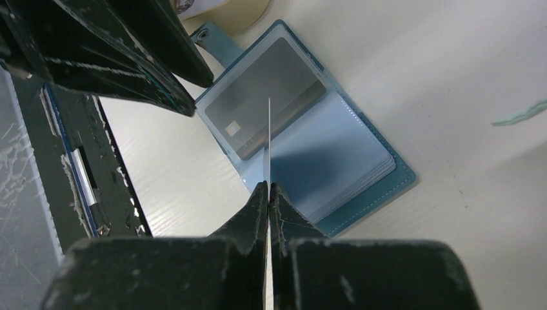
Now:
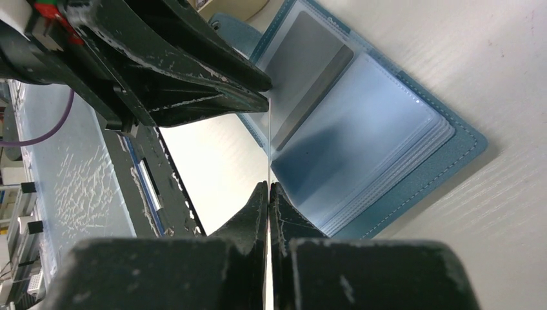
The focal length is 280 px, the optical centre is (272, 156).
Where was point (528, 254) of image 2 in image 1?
hidden
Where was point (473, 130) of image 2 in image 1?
[407, 166]
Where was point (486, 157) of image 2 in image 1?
[412, 187]
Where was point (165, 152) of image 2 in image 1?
[111, 144]
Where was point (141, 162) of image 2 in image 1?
[76, 150]
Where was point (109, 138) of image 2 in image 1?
[31, 117]
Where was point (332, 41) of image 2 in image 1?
[309, 75]
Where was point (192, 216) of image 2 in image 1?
[137, 214]
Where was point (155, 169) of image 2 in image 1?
[95, 160]
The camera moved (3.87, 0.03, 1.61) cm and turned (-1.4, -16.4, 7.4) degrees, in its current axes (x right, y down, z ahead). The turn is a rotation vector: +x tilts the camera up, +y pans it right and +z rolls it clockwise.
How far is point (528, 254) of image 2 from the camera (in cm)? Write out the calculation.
In image 1: hidden, so can't triangulate
Depth ≈ 12.4 cm
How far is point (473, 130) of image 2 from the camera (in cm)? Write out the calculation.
In image 1: (407, 166)
Lens distortion: small
Corrected for the turn = (407, 166) rotated by (1.4, 16.4, -7.4) degrees = (525, 133)
Disparity in x = 525 − 473 = 52 px
Pixels from centre = 525 − 272 = 253 px
Depth = (focal length × move right − pixels from centre × move ahead) / disparity = (280 × 3.87 − 253 × 1.61) / 52 = (1083.6 − 407.33) / 52 = 676.27 / 52 = 13.0 cm
